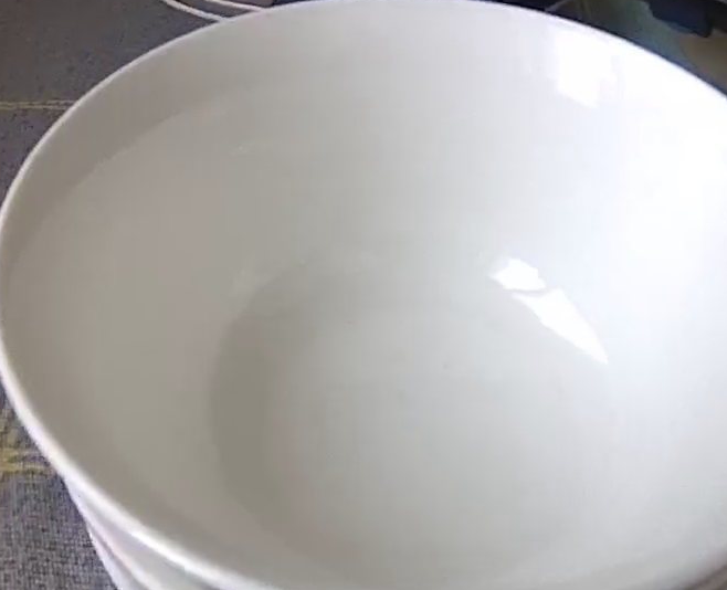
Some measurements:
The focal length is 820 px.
How far does the camera sit from point (394, 158)? (in m) Leave out the unit. 0.138
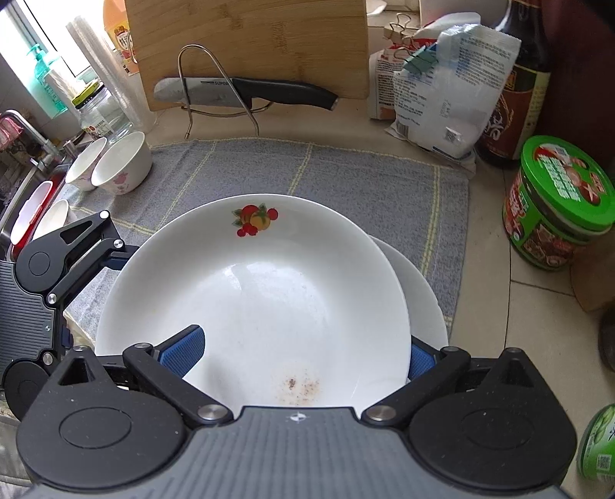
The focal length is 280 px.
How far does the camera sit from point (120, 178)? (in m) Leave out the unit. 0.326
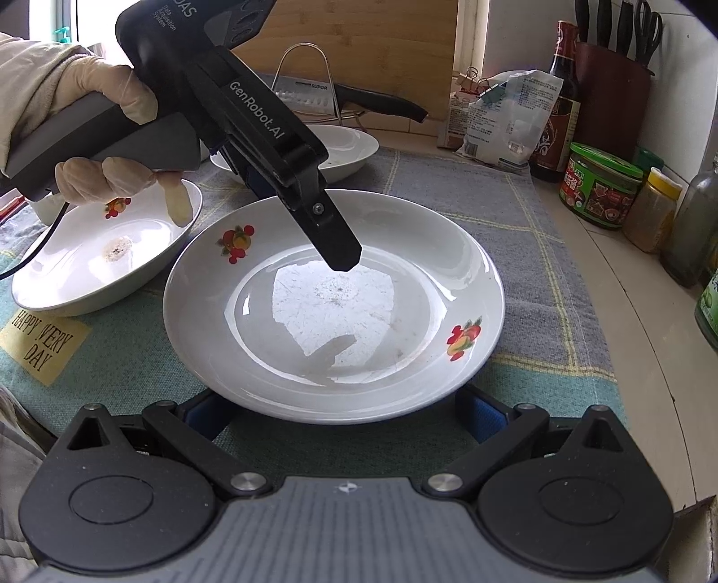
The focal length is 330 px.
How far does the camera sit from point (364, 264)? (in m) Leave out the unit. 0.212
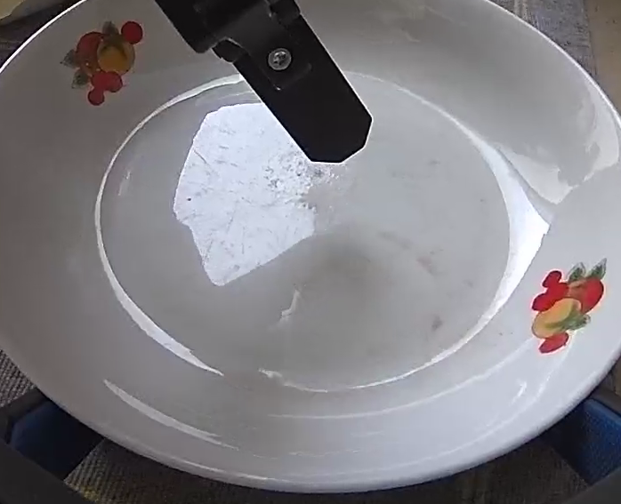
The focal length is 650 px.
How far does the camera sit from point (452, 233)? (in m) Leave out the unit. 0.165
